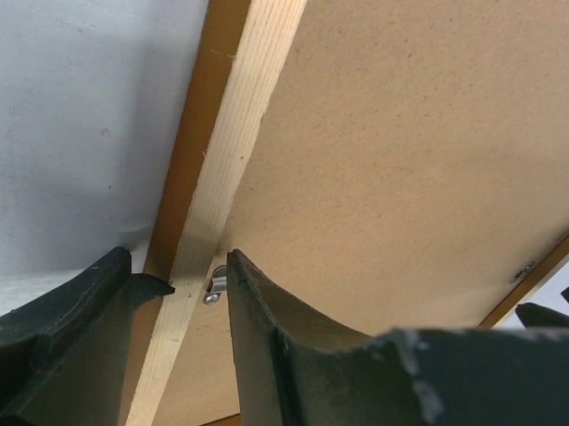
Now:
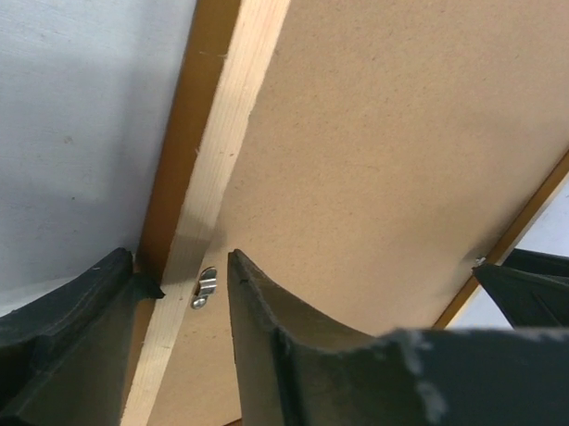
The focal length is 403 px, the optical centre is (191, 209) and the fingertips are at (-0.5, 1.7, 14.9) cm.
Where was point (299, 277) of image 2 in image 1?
[320, 277]
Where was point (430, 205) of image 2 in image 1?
[473, 209]
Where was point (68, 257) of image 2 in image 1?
[105, 243]
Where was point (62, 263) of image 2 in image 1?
[99, 248]
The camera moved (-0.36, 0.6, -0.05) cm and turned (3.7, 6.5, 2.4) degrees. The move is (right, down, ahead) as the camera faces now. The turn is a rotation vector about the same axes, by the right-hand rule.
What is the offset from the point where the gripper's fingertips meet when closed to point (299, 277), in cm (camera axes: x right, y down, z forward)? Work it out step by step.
In image 1: (320, 277)
Lens distortion: too large to triangulate
Depth ≈ 20.6 cm
Right of the camera = (x - centre x) × depth / focal length = (299 - 191) × 20.6 / 403 = 5.5 cm
Down from the camera = (y - centre y) × depth / focal length = (277 - 209) × 20.6 / 403 = 3.5 cm
Offset = (right, down, depth) - fingertips = (5.5, 3.5, 20.6) - (-0.5, 1.7, 14.9) = (6.0, 1.8, 5.7) cm
Between the fingers? no
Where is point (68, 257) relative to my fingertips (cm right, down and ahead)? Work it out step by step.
In image 1: (105, 243)
Lens distortion: small
Corrected for the turn = (105, 243) rotated by (-3.7, -6.5, -2.4) degrees = (57, 276)
Disparity in y = 276 - 257 = 19 px
Pixels from centre = 276 - 209 = 67 px
Depth = (focal length × move down - pixels from centre × move ahead) / disparity = (403 × 0.6 - 67 × (-0.05)) / 19 = (241.8 - (-3.35)) / 19 = 245.15 / 19 = 12.9 cm
Right of the camera = (x - centre x) × depth / focal length = (68 - 191) × 12.9 / 403 = -3.9 cm
Down from the camera = (y - centre y) × depth / focal length = (257 - 209) × 12.9 / 403 = 1.5 cm
Offset = (right, down, depth) - fingertips = (-3.9, 1.5, 12.9) - (-0.5, 1.7, 14.9) = (-3.4, -0.2, -2.0) cm
Between the fingers? maybe
